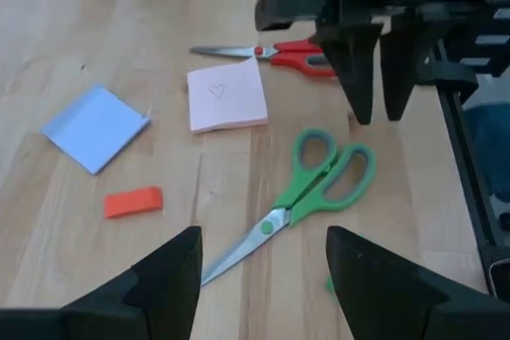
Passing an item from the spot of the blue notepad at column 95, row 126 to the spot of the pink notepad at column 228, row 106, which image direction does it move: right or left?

right

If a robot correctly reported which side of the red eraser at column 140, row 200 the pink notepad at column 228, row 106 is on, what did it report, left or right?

right

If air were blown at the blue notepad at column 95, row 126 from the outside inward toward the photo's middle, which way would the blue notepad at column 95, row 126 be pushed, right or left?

right

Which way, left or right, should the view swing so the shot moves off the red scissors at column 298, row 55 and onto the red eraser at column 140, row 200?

left

